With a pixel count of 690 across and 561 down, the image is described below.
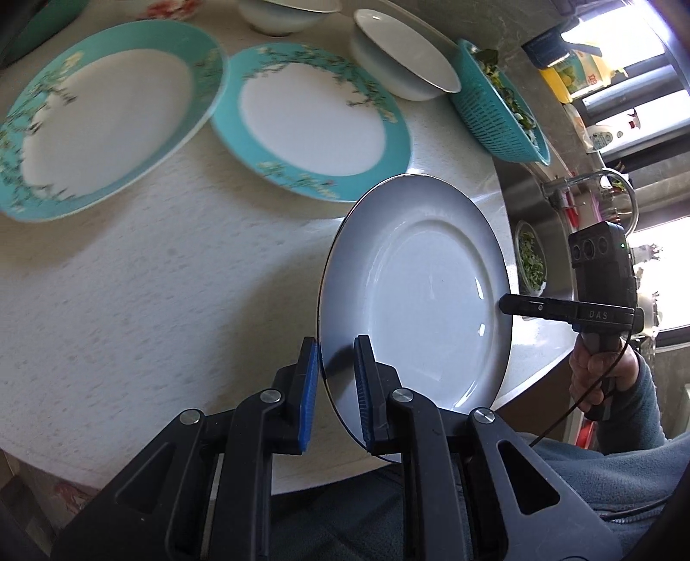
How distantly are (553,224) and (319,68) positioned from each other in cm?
90.3

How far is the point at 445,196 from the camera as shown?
0.162 m

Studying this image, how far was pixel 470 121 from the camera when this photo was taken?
285 mm

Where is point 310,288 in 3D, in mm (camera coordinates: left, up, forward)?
(21, -2, 162)

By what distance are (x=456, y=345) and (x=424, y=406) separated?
117mm

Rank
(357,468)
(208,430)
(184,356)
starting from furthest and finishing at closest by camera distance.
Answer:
(357,468) → (184,356) → (208,430)

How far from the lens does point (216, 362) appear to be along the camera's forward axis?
129mm

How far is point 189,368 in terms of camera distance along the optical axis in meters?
0.121

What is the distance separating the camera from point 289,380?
87mm

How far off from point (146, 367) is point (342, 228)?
128 millimetres

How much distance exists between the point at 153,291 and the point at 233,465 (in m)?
0.110

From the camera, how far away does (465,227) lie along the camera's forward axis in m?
0.175

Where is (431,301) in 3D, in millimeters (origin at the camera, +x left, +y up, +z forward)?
(-54, -10, 161)

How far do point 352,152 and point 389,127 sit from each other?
0.194 ft

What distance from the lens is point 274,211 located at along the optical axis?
156mm

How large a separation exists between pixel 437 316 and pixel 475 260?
0.196 ft

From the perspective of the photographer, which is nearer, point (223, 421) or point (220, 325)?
point (223, 421)

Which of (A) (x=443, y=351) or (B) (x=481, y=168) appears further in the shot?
(B) (x=481, y=168)

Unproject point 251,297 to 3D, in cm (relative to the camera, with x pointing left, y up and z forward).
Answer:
(5.3, -0.7, 14.3)

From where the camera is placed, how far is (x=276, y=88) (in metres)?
0.162

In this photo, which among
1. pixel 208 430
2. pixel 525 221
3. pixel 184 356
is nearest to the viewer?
pixel 208 430

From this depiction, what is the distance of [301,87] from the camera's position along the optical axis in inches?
6.80

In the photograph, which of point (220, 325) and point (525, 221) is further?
point (525, 221)
